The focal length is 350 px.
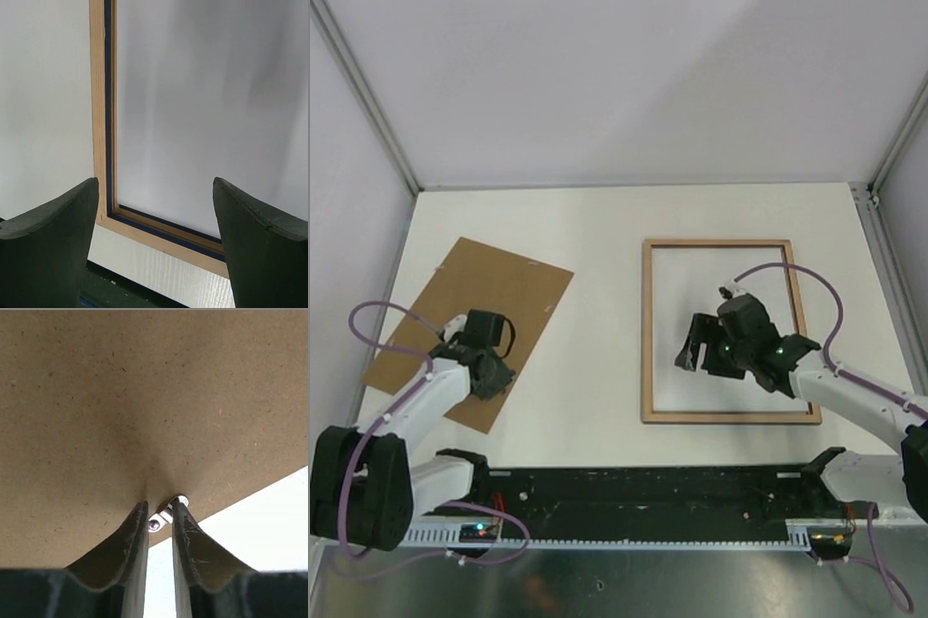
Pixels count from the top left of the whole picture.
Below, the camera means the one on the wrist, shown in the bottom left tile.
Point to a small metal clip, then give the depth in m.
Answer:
(179,499), 0.155 m

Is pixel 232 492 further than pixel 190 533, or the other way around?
pixel 232 492

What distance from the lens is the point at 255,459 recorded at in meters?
0.153

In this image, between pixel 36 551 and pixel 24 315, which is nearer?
pixel 24 315

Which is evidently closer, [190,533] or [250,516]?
[190,533]

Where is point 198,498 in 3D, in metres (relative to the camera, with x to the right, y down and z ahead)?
(0.020, 0.016, 0.158)

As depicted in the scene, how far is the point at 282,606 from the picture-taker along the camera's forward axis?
3.1 centimetres

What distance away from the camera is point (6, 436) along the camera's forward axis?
0.461 feet

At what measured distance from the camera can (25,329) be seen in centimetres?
12.7

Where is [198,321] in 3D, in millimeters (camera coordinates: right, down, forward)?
(17, -53, 130)

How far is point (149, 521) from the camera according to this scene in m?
0.159

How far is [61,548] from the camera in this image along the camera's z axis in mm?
162

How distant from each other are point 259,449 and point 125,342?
0.237 ft

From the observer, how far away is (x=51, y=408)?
0.453ft

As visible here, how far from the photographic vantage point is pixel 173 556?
13.7 cm

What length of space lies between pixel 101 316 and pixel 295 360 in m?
0.078

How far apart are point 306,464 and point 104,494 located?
0.304 ft

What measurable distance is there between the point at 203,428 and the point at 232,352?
0.032 metres

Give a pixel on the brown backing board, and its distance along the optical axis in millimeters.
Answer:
[144,362], 134 millimeters
